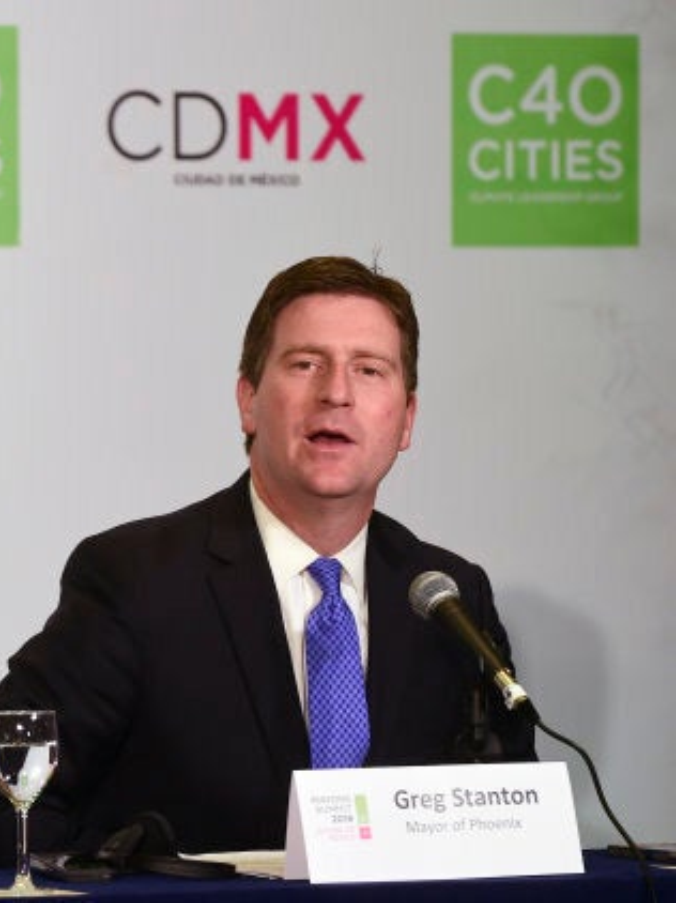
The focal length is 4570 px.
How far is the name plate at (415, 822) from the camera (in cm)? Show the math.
Opposite edges: (285, 829), (577, 820)
Actual size parallel to the image plane ≈ 35.7 cm
Apparent size = √((577 − 285)² + (829 − 820)²) = 292 px
Distance = focal length × actual size ÷ apparent size = 4570 × 35.7 ÷ 292 = 558.7 cm
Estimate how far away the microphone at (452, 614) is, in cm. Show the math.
Opposite edges: (411, 583), (539, 719)
Actual size parallel to the image plane ≈ 24.6 cm
Apparent size = √((539 − 411)² + (719 − 583)²) = 187 px
Distance = focal length × actual size ÷ apparent size = 4570 × 24.6 ÷ 187 = 601.2 cm
